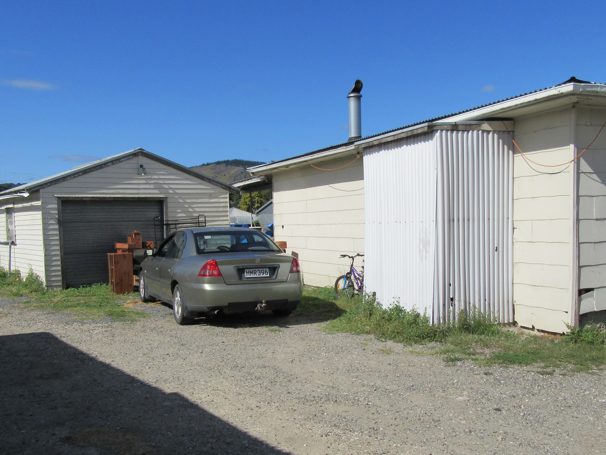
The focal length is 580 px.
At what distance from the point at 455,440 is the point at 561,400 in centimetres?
142

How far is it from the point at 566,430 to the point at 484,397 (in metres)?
0.90

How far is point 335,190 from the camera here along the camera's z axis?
12.4m

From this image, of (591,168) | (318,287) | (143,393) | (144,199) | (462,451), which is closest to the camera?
(462,451)

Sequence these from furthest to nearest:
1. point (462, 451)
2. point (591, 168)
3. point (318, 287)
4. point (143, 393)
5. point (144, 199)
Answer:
point (144, 199) → point (318, 287) → point (591, 168) → point (143, 393) → point (462, 451)

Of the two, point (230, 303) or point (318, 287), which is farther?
point (318, 287)

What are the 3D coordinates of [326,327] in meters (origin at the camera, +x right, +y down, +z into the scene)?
(0.35, 1.49, 8.58)

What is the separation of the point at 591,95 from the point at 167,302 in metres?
6.99

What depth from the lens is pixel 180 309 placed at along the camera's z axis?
896cm

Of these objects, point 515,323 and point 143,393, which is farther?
point 515,323

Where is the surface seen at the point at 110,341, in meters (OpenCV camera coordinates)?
(-2.64, 1.57, 7.90)

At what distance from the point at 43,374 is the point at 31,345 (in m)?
1.74

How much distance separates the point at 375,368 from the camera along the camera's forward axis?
627cm

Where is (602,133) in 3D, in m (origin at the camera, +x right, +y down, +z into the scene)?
(3.82, -1.19, 7.48)

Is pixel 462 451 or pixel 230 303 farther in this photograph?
pixel 230 303

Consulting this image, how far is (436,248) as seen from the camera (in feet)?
25.2

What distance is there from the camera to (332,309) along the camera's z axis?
10.1 metres

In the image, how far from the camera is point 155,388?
221 inches

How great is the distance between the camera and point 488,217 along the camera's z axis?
794 cm

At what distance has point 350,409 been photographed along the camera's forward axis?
496 cm

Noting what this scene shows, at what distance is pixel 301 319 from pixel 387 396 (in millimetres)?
4097

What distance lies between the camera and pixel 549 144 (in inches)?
297

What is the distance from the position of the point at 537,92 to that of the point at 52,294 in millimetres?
11085
